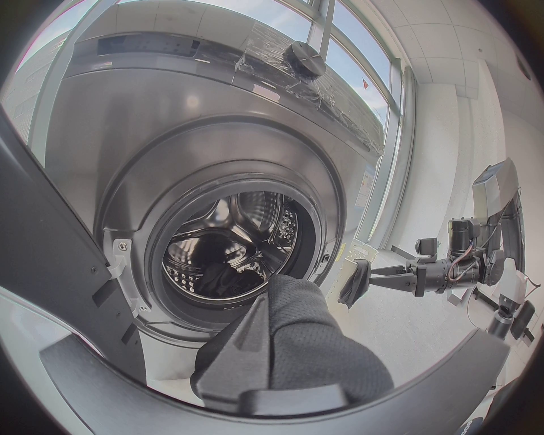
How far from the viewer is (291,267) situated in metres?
0.366

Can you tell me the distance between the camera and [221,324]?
255mm

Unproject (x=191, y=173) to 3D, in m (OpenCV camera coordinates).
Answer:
(-0.089, -0.049, 0.146)

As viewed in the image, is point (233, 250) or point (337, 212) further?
point (233, 250)

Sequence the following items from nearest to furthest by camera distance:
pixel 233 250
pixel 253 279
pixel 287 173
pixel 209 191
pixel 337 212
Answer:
pixel 209 191
pixel 287 173
pixel 337 212
pixel 253 279
pixel 233 250

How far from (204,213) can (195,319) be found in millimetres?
309

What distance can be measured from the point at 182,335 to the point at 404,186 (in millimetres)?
2464

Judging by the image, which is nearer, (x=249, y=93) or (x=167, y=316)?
(x=249, y=93)

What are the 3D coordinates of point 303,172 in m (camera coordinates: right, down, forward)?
(0.049, -0.070, 0.222)

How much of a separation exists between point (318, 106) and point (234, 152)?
5.45 inches

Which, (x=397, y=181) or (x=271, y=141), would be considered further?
(x=397, y=181)

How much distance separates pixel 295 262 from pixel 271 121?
31.1 cm

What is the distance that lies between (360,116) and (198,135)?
0.287 metres

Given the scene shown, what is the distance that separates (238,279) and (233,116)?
433mm

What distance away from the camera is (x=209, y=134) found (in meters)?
0.138

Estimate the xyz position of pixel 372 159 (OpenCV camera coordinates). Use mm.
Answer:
(238, -139, 294)

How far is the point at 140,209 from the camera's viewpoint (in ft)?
0.416

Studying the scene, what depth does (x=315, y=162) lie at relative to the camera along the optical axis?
22.5 cm

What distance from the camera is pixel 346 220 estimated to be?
320mm

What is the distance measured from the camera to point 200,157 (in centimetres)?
14.5

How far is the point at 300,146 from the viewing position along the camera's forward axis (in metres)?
0.201

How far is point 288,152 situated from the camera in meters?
0.197

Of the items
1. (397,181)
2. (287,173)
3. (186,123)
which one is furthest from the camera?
(397,181)
